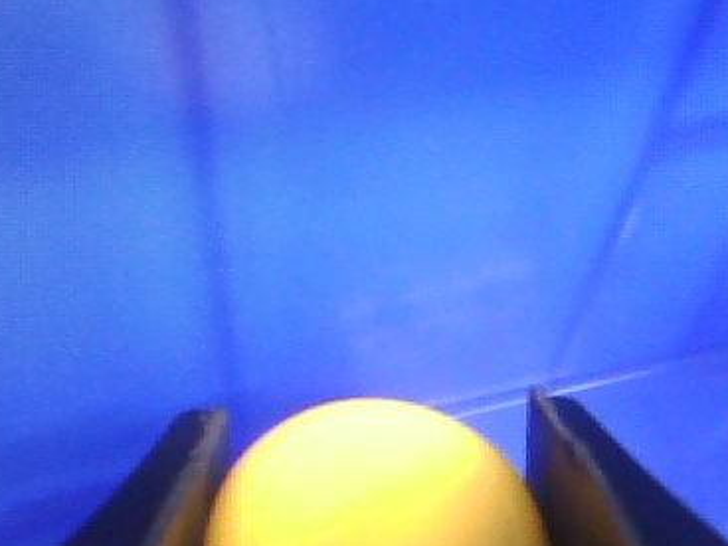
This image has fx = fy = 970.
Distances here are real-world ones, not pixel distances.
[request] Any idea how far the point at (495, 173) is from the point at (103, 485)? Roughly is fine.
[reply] 0.10 metres
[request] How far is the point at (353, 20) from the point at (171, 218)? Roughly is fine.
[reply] 0.04 metres
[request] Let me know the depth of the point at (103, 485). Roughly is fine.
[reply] 0.19 metres
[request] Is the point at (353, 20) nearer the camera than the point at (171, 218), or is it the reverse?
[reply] the point at (353, 20)
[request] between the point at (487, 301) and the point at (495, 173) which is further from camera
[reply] the point at (487, 301)
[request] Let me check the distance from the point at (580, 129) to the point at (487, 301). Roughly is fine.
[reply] 0.04 metres
